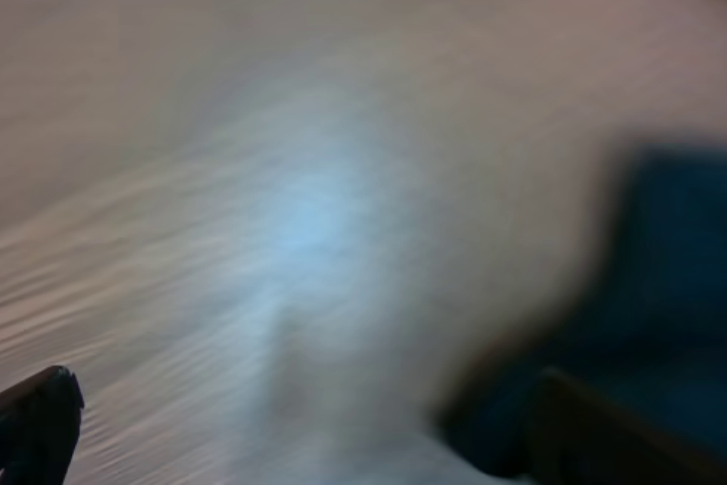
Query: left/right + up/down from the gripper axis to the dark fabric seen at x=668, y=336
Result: 15 cm to the right and 6 cm down.
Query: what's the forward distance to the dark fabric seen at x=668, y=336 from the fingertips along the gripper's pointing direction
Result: Approximately 9 cm.
